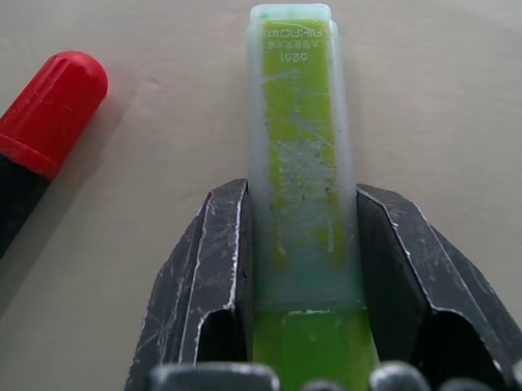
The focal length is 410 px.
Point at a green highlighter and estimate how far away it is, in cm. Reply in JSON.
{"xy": [312, 336], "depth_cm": 8.1}
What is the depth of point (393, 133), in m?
0.117
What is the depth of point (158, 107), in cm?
11.8
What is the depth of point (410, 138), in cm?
11.7
